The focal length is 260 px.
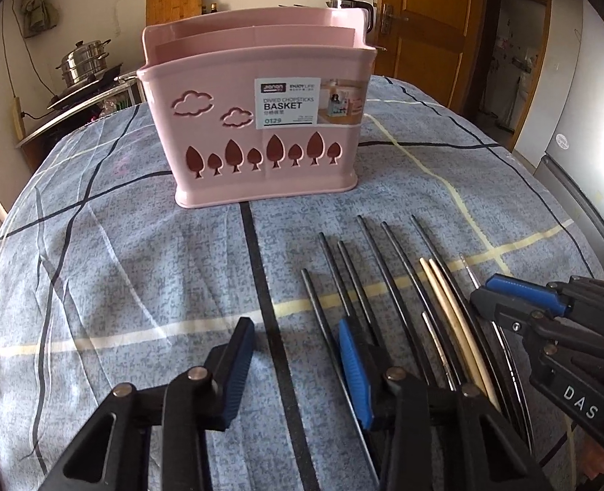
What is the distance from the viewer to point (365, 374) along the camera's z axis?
0.243 ft

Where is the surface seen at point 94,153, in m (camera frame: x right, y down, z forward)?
(-0.287, -0.134, 0.258)

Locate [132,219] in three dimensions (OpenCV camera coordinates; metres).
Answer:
(-0.132, -0.022, 0.171)

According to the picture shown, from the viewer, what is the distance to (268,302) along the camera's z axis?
0.133 meters

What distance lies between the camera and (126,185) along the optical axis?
200 mm

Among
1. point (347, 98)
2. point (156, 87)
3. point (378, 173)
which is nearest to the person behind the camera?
point (156, 87)

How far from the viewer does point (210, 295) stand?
0.439ft

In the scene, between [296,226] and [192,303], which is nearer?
[192,303]

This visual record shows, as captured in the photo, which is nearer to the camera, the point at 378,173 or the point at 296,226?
the point at 296,226

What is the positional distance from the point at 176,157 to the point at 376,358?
0.547 feet

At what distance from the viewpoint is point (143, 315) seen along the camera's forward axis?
12.2 centimetres

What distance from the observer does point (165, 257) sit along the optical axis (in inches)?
5.80

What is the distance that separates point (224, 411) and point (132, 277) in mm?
117

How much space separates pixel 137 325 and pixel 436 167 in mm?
280

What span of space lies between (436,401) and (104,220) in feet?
0.800

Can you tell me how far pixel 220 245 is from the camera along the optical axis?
157 millimetres

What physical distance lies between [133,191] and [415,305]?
23.7 centimetres

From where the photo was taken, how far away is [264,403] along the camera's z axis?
0.328ft

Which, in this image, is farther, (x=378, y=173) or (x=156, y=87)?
(x=378, y=173)

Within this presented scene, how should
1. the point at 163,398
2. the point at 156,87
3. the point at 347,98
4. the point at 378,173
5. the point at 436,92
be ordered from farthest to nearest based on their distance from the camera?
the point at 436,92 > the point at 378,173 > the point at 347,98 > the point at 156,87 > the point at 163,398

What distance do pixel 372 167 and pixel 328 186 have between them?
5.7 cm

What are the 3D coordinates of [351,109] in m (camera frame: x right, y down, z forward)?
(0.033, -0.088, 0.150)

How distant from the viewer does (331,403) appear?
10.1cm
